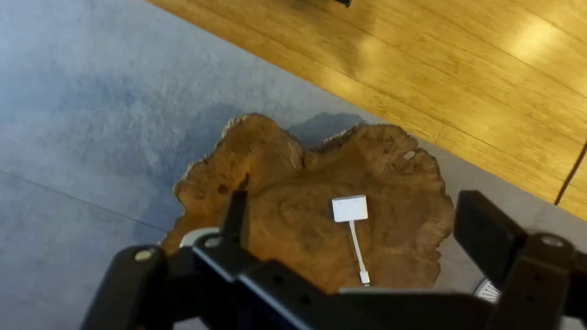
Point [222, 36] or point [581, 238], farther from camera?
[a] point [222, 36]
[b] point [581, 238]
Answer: a
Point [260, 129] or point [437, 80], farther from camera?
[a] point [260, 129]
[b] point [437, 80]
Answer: b
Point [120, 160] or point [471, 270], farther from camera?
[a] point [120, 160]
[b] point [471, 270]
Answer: b
